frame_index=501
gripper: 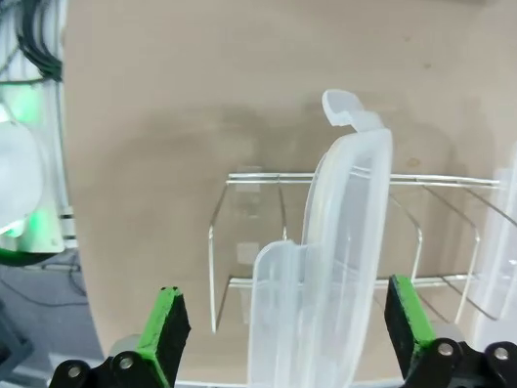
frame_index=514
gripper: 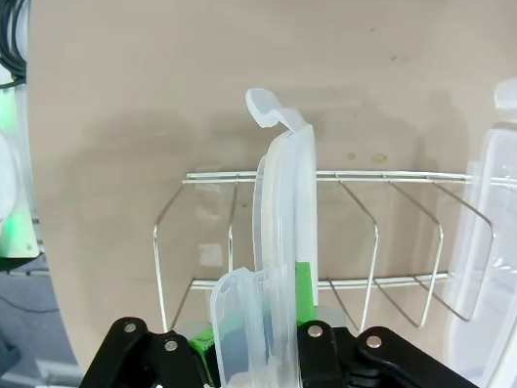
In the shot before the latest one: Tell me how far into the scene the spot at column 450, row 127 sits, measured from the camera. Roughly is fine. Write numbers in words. two hundred fifty-seven millimetres
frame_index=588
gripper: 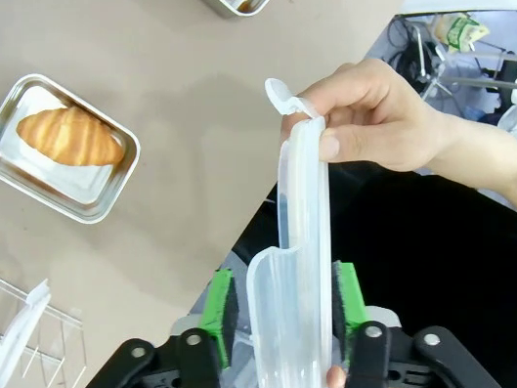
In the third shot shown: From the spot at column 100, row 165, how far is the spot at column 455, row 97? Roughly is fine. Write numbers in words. two thousand five hundred ninety-six millimetres
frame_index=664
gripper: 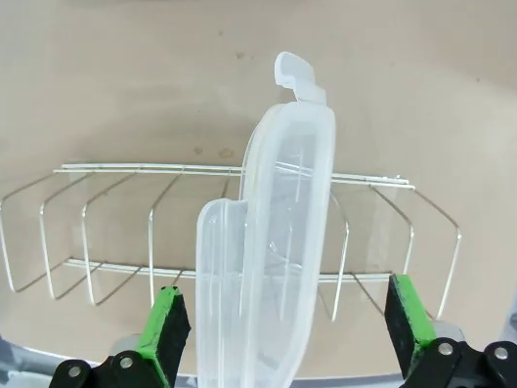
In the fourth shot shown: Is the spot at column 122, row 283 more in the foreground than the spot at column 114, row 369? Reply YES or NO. NO
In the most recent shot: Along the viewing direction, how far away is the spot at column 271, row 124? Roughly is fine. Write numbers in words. one hundred twenty-five millimetres
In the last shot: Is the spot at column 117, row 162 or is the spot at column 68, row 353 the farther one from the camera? the spot at column 68, row 353
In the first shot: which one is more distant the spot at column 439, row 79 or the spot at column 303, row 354 the spot at column 439, row 79
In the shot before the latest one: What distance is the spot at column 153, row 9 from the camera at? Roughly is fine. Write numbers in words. four hundred thirty-one millimetres
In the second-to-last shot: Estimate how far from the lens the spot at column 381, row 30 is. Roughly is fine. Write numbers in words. six hundred forty-nine millimetres
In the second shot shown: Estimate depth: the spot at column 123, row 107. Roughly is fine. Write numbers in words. two hundred fifty-two millimetres
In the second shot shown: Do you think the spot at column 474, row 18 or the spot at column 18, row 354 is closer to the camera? the spot at column 474, row 18
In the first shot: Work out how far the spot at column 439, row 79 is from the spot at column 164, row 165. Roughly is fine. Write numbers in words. two hundred twenty-eight millimetres
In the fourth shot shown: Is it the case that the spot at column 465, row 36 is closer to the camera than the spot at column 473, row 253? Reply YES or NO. YES
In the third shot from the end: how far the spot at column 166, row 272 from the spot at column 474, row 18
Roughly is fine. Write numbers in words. three hundred thirty-five millimetres
